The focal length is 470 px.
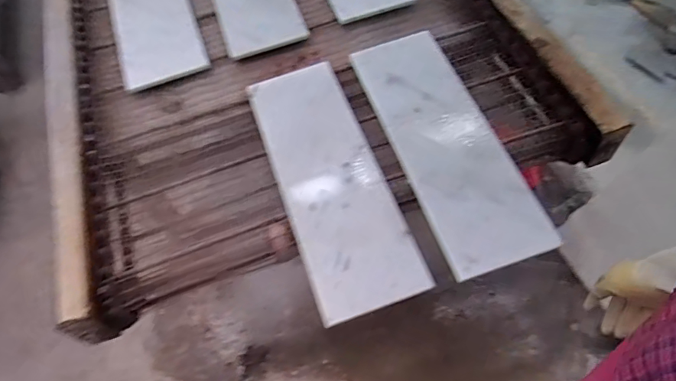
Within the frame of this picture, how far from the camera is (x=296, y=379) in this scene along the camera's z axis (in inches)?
51.90

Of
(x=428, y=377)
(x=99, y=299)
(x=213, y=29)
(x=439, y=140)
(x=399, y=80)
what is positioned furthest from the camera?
(x=428, y=377)

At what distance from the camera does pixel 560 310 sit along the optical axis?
4.405ft

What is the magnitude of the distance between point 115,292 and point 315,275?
0.309m

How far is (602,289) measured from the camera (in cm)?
69.6

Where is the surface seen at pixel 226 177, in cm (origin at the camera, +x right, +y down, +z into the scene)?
(-19.4, -2.3, 82.6)

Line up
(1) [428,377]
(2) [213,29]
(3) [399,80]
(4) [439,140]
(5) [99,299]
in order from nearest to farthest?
(5) [99,299] < (4) [439,140] < (3) [399,80] < (2) [213,29] < (1) [428,377]

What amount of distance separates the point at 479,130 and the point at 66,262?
72.0 cm

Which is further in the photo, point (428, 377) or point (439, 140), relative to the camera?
point (428, 377)

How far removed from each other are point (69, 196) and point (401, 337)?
933mm

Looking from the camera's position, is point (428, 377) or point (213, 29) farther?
point (428, 377)

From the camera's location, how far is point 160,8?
1067 mm

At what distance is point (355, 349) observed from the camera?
134.1 cm

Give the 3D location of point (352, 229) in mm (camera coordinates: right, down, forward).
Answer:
(22, 57, 698)

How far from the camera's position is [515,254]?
0.649 meters

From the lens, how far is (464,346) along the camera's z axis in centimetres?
132.1

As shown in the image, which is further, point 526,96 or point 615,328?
point 526,96

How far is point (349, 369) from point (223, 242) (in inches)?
28.73

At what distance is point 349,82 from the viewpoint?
3.047 feet

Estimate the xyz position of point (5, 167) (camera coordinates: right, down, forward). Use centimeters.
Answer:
(-145.4, -9.9, 206.8)

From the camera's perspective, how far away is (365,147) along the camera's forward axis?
2.658 ft

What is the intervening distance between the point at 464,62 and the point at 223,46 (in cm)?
49.5

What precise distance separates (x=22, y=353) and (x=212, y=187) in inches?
47.45
